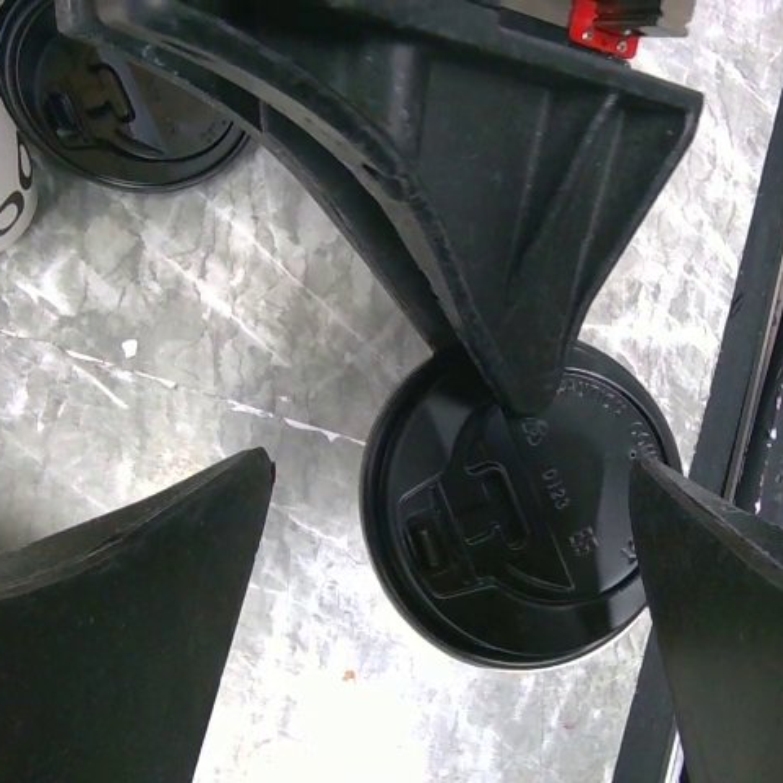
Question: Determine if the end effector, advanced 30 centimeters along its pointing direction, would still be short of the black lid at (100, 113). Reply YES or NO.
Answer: NO

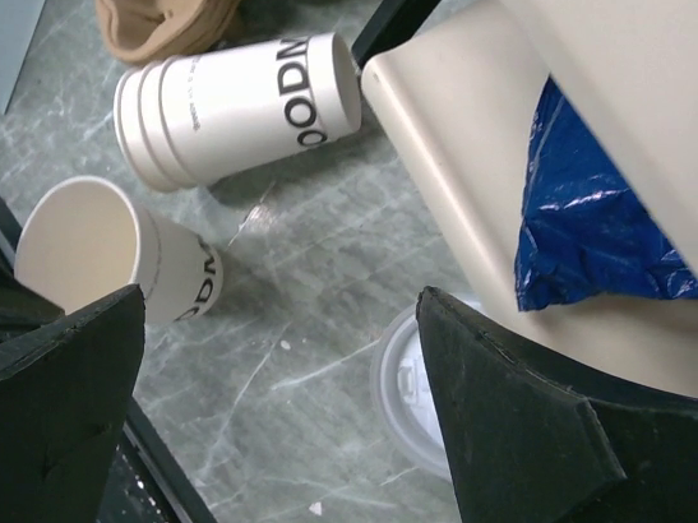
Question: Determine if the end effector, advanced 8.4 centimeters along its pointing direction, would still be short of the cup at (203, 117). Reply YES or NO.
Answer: YES

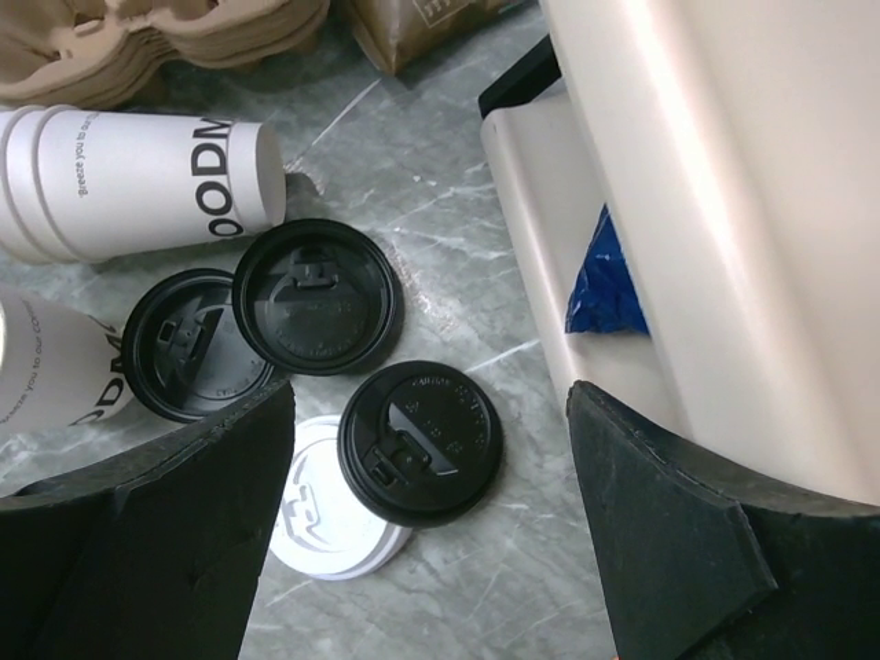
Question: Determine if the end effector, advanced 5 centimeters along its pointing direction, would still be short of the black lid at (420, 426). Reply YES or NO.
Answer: YES

